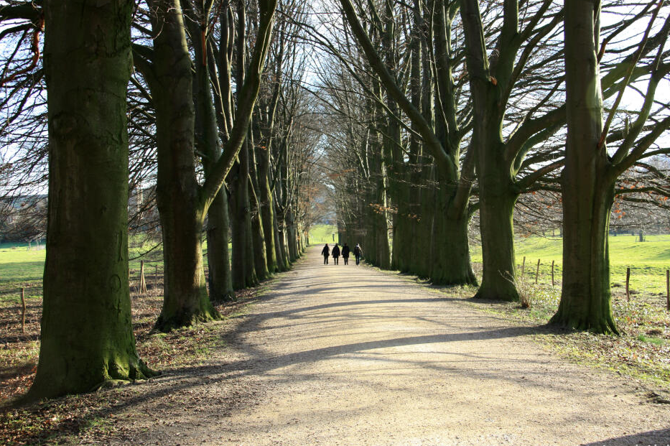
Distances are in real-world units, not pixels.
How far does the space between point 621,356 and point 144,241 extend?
14.9m

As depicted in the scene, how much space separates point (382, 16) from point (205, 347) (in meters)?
16.9

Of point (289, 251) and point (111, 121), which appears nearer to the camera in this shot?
point (111, 121)

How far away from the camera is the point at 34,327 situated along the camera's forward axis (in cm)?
1199

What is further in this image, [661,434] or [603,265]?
[603,265]

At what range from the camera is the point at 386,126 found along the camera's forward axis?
22576 millimetres

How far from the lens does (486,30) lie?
1588cm

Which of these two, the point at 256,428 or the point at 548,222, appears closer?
the point at 256,428

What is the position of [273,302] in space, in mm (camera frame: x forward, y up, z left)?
(12391, -1977, 1512)

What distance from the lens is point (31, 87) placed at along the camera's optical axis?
800 centimetres

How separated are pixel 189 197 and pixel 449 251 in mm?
9021

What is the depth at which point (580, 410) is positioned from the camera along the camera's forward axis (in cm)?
398

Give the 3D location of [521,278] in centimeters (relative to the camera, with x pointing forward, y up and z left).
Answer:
(1143, -127, -430)

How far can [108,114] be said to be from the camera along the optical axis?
16.2 ft

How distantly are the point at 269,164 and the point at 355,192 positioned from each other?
12372mm

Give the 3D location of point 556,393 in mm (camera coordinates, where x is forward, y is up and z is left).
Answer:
(4400, -1517, -1970)

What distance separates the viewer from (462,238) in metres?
15.0

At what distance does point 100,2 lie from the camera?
489cm

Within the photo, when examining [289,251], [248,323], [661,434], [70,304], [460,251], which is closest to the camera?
[661,434]

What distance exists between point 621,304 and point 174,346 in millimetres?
11851

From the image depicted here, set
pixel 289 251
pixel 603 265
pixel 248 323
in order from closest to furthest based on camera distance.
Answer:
pixel 603 265, pixel 248 323, pixel 289 251

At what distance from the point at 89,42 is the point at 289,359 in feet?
13.3

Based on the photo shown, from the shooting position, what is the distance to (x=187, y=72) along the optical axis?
29.5 feet
